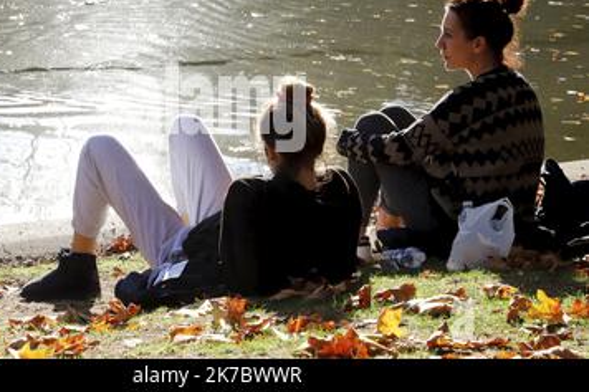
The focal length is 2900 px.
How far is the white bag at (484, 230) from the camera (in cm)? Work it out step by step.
Edge pixels: (471, 202), (471, 269)
Real size ≈ 24.8 cm
Size in the image = 269 − 202 = 67 px
Depth = focal length × real size ÷ size in the image = 2900 × 24.8 ÷ 67 = 1073.4 cm
